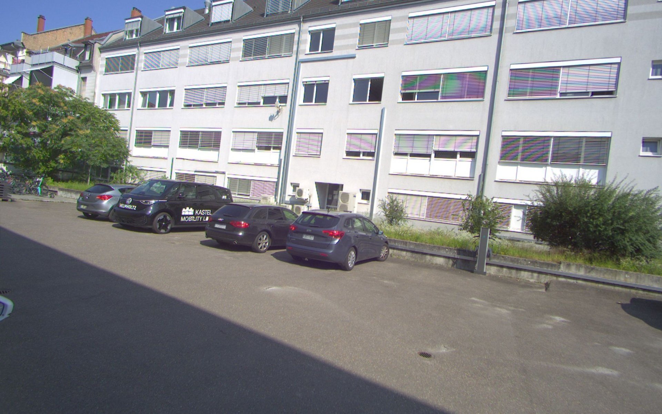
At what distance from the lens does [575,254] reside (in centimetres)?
1067

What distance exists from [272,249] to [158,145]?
2050 centimetres

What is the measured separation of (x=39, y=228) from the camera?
9527 millimetres

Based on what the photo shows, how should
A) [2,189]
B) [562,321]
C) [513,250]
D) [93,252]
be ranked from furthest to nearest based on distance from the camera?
[2,189]
[513,250]
[93,252]
[562,321]

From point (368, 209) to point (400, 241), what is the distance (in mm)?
6536

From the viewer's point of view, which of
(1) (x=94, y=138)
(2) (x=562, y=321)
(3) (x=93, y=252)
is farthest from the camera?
(1) (x=94, y=138)

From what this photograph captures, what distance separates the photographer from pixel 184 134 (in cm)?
2609

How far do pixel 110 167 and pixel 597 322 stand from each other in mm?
34110

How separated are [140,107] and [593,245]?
103 ft

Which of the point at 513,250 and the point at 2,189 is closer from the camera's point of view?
the point at 513,250

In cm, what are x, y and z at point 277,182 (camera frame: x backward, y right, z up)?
(-2181, -354, 208)

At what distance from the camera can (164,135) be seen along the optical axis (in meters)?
26.6

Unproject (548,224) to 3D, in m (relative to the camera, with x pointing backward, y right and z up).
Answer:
(-11.65, 7.40, -0.28)

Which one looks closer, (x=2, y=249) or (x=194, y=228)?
(x=2, y=249)

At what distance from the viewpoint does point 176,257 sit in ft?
25.8

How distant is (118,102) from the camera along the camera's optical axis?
2954 cm

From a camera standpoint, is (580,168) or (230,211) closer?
(230,211)

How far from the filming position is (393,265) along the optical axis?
10.8 m

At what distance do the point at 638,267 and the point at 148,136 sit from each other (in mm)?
32769

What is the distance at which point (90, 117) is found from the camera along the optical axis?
24920mm

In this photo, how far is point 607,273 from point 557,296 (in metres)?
2.67

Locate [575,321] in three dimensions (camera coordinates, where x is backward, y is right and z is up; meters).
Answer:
(-6.47, 4.63, -1.93)

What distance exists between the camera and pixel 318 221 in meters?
9.60
